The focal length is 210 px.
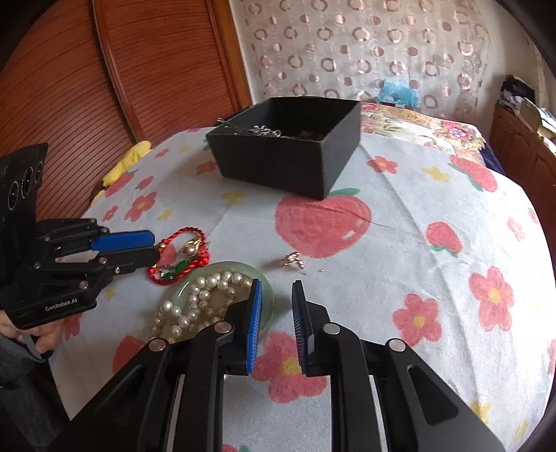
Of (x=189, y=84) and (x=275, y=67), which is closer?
(x=189, y=84)

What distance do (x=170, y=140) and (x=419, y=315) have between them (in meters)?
0.515

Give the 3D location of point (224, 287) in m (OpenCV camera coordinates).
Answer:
(-0.034, 0.034, 0.133)

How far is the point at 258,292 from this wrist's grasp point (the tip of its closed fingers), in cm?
2.4

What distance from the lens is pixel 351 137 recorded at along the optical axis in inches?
7.72

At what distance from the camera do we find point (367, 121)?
0.930m

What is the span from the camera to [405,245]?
138mm

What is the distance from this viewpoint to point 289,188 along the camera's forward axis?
0.193m

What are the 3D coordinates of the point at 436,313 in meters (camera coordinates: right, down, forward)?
(0.100, 0.050, 0.100)

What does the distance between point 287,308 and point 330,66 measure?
210.0 centimetres

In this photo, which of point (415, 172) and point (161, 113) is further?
point (161, 113)

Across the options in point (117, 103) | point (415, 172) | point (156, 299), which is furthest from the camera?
point (117, 103)

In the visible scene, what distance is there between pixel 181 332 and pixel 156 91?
105.8 centimetres

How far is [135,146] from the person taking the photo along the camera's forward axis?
1.786 ft

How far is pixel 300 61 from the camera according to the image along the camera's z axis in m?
1.526

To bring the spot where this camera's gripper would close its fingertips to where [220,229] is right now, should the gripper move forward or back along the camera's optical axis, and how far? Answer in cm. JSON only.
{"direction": "forward", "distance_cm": 5.3}

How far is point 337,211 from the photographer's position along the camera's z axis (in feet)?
0.561

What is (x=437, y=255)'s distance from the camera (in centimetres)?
12.5

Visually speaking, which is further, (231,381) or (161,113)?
(161,113)

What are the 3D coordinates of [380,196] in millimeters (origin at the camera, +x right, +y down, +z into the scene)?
(93, -34, 174)

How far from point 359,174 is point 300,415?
206mm

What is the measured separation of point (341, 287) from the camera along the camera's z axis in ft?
0.423

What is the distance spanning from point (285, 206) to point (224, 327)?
12.8cm

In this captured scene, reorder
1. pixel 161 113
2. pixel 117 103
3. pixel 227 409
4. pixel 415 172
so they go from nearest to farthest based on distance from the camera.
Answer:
pixel 227 409 < pixel 415 172 < pixel 117 103 < pixel 161 113

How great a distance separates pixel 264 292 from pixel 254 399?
2.65 inches

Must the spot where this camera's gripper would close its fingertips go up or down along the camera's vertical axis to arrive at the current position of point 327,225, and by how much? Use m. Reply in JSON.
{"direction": "up", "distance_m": 0.043}

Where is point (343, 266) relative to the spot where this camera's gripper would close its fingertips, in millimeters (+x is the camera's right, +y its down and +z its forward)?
(43, -15, 9)
